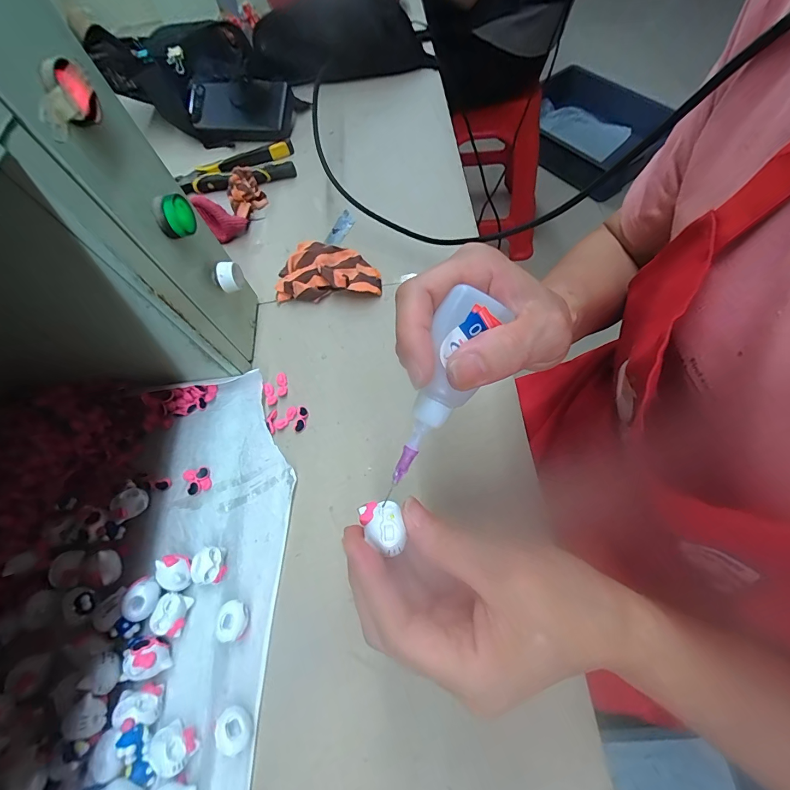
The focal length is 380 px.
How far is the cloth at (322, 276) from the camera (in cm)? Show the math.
Edges: (275, 284), (381, 279)
Physical size ~ 11.6 cm
Size in pixels = sqrt((381 - 275)**2 + (284 - 279)**2) = 106 px
Distance from the camera = focal length * physical size / size in pixels = 380 * 11.6 / 106 = 41.6 cm
